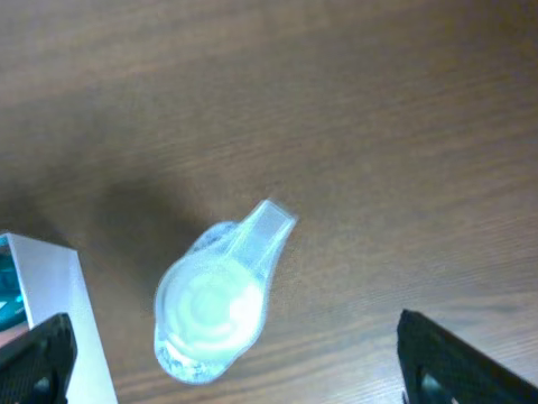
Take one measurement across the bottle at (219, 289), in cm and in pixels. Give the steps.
True span ~ 3.4 cm
Edges: (167, 273), (265, 303)
Span in the image = sqrt((265 - 167)**2 + (303 - 273)**2) = 102 px
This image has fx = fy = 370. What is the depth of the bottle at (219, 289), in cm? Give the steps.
Distance from the camera = focal length * true span / span in the image = 370 * 3.4 / 102 = 12.3 cm
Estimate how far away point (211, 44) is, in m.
0.33
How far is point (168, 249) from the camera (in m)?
0.28
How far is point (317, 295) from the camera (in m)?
0.28
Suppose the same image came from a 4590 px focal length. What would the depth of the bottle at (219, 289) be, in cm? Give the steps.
Distance from the camera = focal length * true span / span in the image = 4590 * 3.4 / 102 = 153.0 cm
